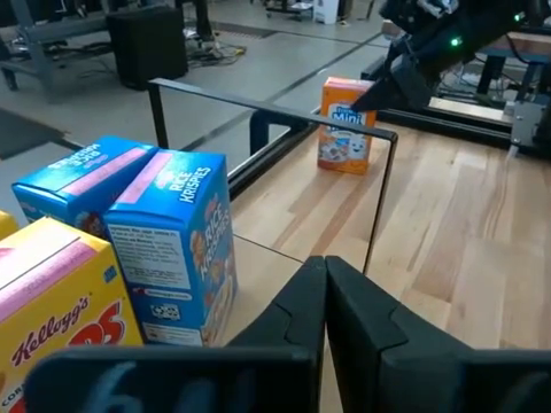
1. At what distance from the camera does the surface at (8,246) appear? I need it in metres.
0.160 metres.
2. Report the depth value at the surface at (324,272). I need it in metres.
0.092 metres.
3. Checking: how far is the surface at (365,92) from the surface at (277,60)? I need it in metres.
3.756 metres.
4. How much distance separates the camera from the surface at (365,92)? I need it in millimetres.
455 millimetres.
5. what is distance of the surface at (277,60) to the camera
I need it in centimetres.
393.8 centimetres.
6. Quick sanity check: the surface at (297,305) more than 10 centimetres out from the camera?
Nope.
